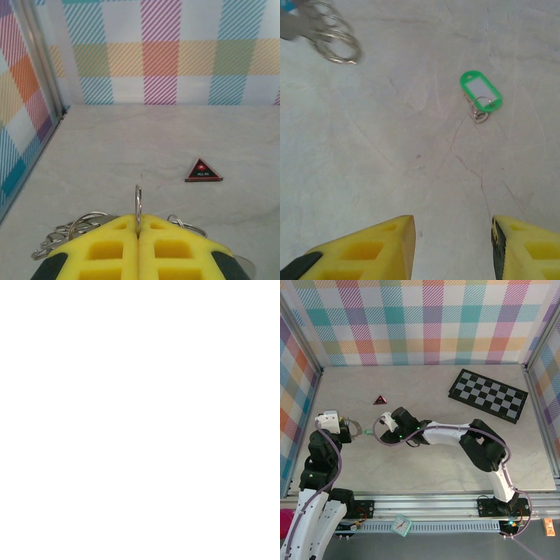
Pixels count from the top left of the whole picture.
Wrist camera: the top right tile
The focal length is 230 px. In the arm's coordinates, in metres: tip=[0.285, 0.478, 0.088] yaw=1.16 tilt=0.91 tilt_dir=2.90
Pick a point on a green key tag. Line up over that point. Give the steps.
Green key tag: pixel (480, 93)
Going straight down, the gripper lands at: (477, 235)
Error right in the picture ≈ 0.010 m
Error up in the picture ≈ 0.114 m
Picture right, in the arm's axes = (cos(yaw), sin(yaw)) = (cos(1.16), sin(1.16)) = (0.399, 0.917)
Picture up, in the arm's axes = (-sin(yaw), cos(yaw)) = (-0.917, 0.399)
Move = error right × picture right + error up × picture up = 0.010 × (0.399, 0.917) + 0.114 × (-0.917, 0.399) = (-0.101, 0.055) m
New position = tip + move = (0.285, 0.478) + (-0.101, 0.055) = (0.184, 0.533) m
Distance to move = √((-0.101)² + 0.055²) = 0.115 m
Lined up before moving (within 0.02 m)? 0.115 ≥ 0.02, so no
